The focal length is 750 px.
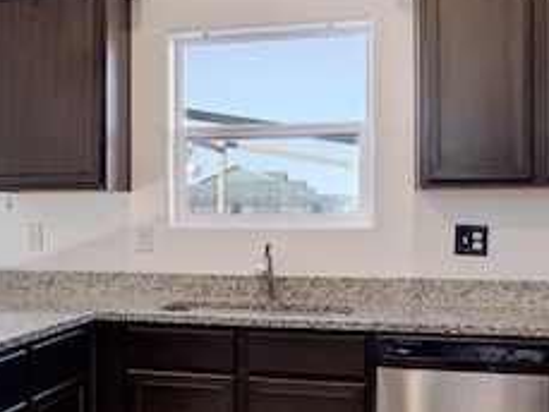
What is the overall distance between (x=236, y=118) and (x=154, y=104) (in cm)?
38

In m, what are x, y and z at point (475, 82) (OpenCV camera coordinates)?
(0.71, -0.45, 2.95)

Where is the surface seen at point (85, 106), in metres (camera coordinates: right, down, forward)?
(-0.81, -0.42, 3.08)

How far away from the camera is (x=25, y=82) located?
311 cm

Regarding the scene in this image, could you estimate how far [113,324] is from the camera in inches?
110

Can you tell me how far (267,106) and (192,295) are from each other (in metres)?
0.92

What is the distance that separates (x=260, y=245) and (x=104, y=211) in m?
0.74

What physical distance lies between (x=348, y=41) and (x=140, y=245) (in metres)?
1.29

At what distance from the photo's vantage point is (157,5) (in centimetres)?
341

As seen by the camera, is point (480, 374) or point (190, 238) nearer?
point (480, 374)

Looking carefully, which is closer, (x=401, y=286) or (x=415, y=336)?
(x=415, y=336)

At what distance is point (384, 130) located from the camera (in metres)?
3.30

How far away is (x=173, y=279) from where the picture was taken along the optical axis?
3.33 m

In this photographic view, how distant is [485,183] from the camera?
2954 mm

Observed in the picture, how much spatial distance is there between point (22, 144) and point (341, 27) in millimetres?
1471

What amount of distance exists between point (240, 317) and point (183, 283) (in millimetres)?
660

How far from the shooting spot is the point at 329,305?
3.22 m

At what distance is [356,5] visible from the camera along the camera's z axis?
130 inches

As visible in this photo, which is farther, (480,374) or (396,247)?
(396,247)

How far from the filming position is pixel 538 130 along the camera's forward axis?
9.55 feet

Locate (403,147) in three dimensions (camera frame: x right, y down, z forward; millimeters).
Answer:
(510, -241, 3279)
